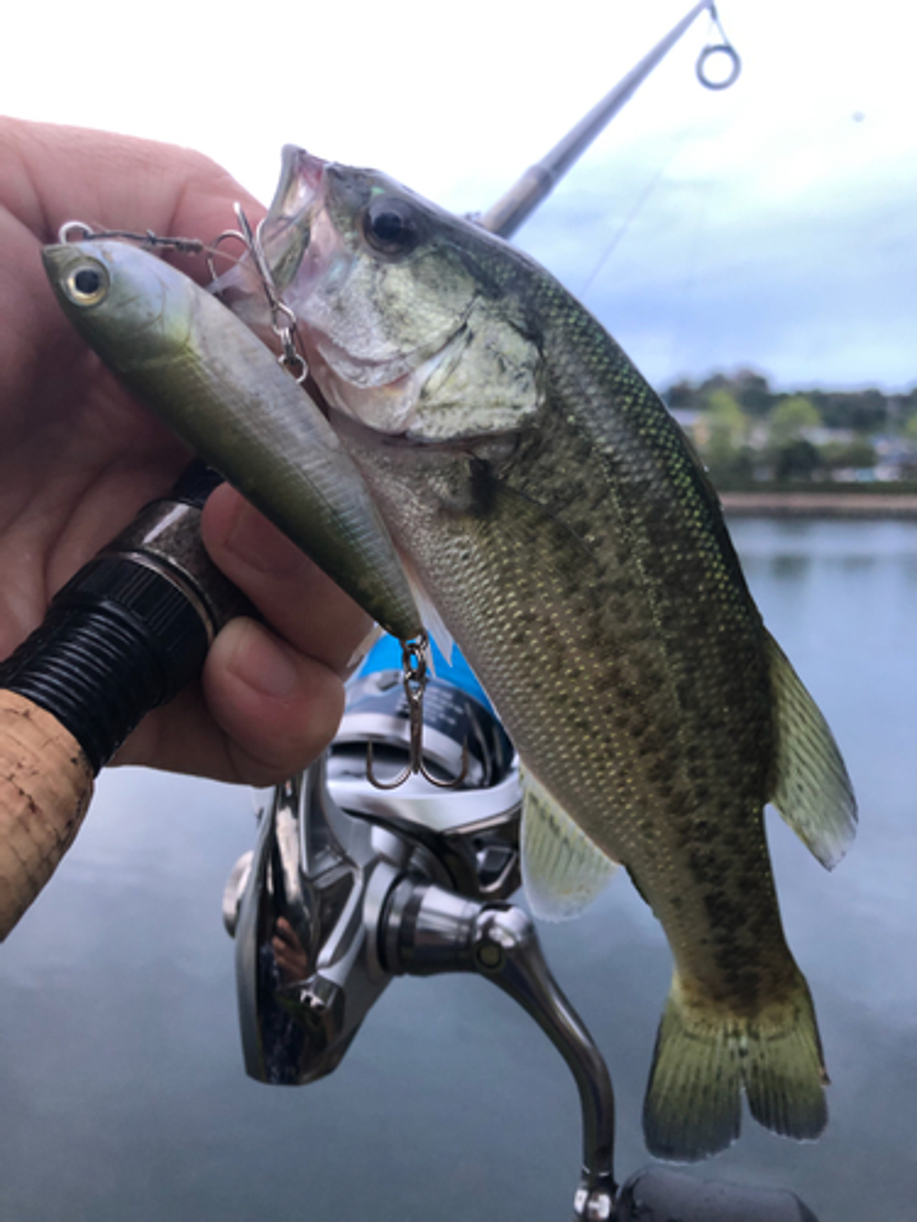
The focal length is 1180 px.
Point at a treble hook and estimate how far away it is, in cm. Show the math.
Pixel: (270, 292)
Opposite edges: (235, 206), (304, 380)
Size in pixels = √((304 - 235)² + (380 - 206)²) = 187 px
True size ≈ 2.7 cm
Depth = focal length · true size / size in pixels = 1180 · 2.7 / 187 = 17.0 cm
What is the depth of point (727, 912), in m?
0.211
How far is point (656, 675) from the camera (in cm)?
19.3
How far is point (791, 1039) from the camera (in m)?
0.213
